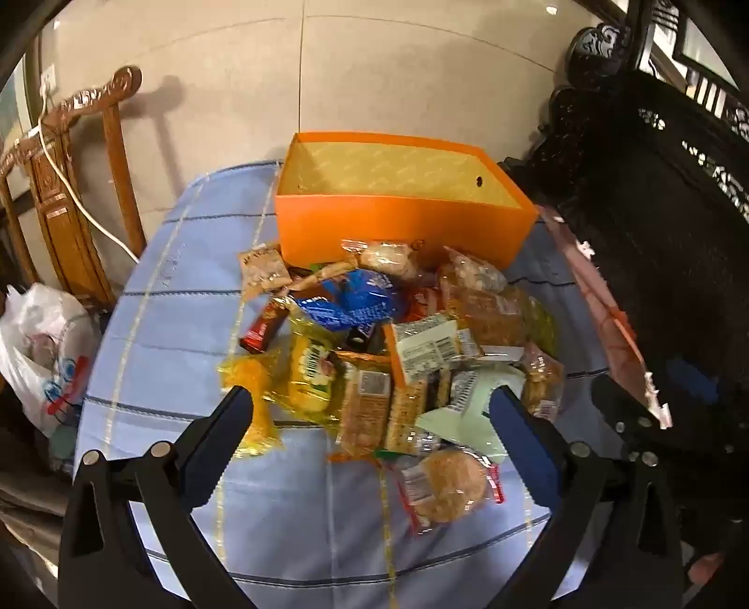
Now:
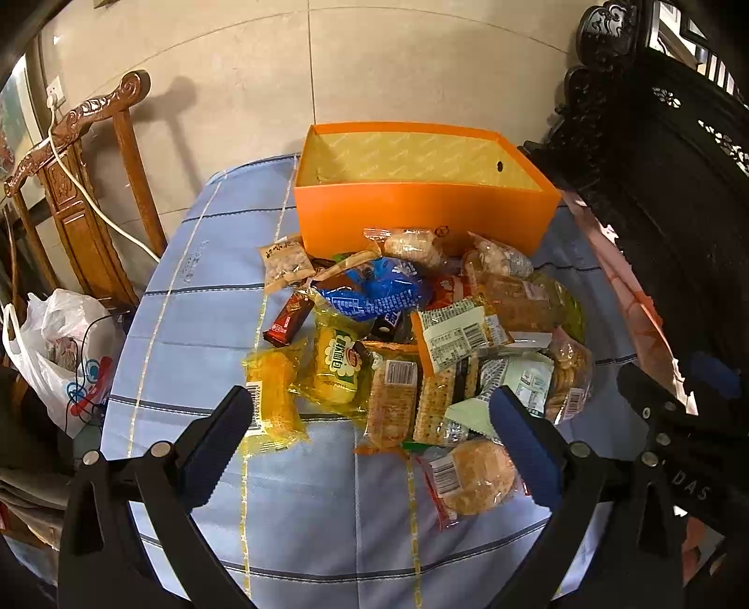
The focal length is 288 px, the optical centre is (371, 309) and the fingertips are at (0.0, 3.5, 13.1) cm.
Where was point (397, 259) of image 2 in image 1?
[373, 272]
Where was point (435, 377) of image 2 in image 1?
[407, 388]
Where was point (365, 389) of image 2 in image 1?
[339, 398]
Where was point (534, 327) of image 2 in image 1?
[506, 341]
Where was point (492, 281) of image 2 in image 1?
[465, 295]
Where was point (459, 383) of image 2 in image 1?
[431, 394]
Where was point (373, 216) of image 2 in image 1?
[352, 227]
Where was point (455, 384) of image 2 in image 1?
[426, 395]
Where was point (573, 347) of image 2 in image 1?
[545, 361]
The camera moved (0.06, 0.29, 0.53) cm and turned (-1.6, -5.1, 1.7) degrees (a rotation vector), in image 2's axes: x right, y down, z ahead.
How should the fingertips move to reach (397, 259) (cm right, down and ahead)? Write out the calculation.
In image 1: (373, 272)
Lens distortion: small
Without the rotation = (373, 272) rotated by (1.6, 5.1, -1.7) degrees = (398, 263)
Parallax in y = 263 − 259 = 4 px, too small to triangulate
Depth by eye ≈ 26.6 cm
Right of the camera = (x − centre x) × depth / focal length = (397 − 371) × 26.6 / 288 = 2.4 cm
Down from the camera = (y − centre y) × depth / focal length = (259 − 309) × 26.6 / 288 = -4.6 cm
Offset = (right, down, depth) − fingertips = (2.4, -4.6, 26.6) − (0.0, 3.5, 13.1) = (2.4, -8.1, 13.5) cm
If I closed now, would that point be between the fingertips? no
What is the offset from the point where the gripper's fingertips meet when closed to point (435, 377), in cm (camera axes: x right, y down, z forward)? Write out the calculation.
In image 1: (407, 388)
Lens distortion: small
Without the rotation = (407, 388) rotated by (1.6, 5.1, -1.7) degrees = (435, 379)
Parallax in y = 379 − 377 = 2 px, too small to triangulate
Depth by eye ≈ 23.1 cm
Right of the camera ≈ 5.4 cm
Down from the camera ≈ 5.7 cm
Offset = (right, down, depth) − fingertips = (5.4, 5.7, 23.1) − (0.0, 3.5, 13.1) = (5.4, 2.2, 10.0) cm
If I closed now, would that point be between the fingertips? no
